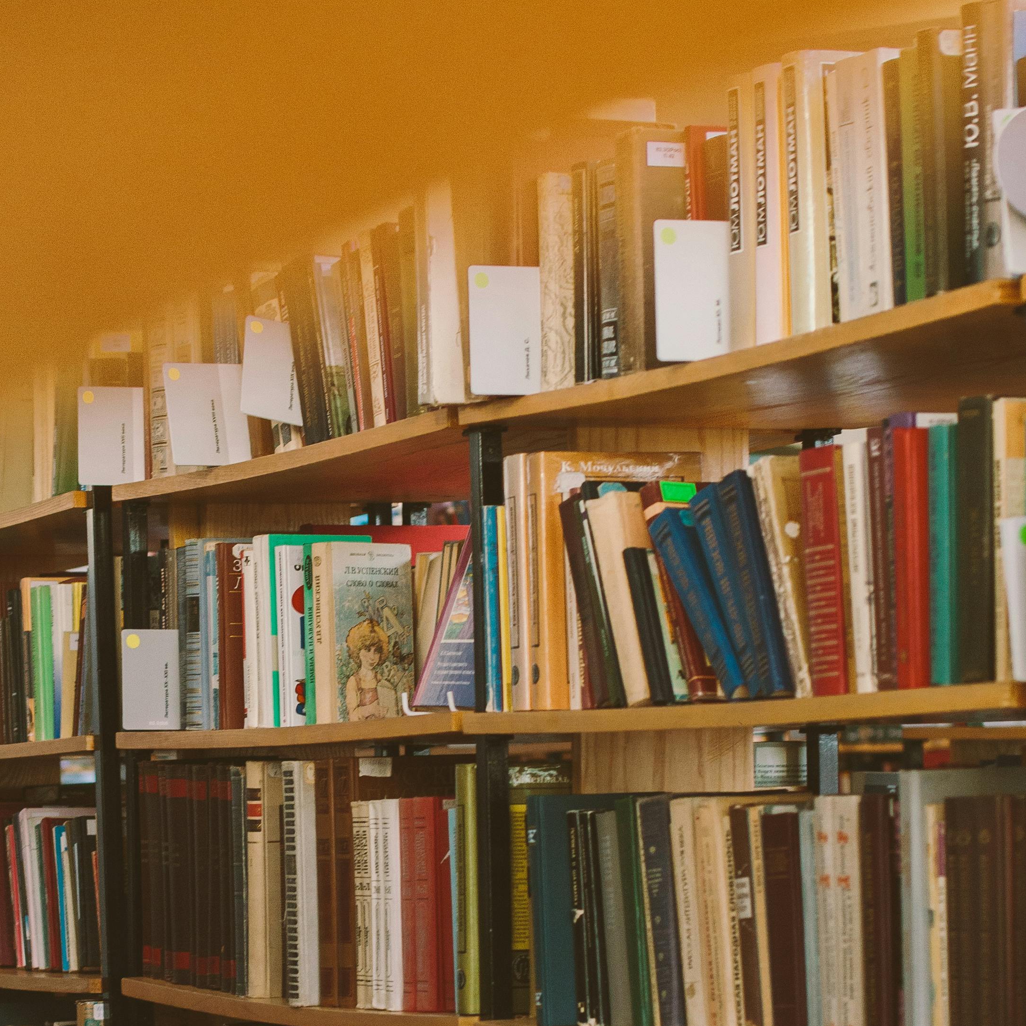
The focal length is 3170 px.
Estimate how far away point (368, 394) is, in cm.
300.1
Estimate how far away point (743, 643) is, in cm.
260.6
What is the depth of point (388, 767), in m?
3.077
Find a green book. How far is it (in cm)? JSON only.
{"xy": [943, 552], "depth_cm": 240.2}
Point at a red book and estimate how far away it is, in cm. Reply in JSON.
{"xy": [914, 554], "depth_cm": 242.7}
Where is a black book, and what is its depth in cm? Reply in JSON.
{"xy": [973, 152], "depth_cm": 238.0}
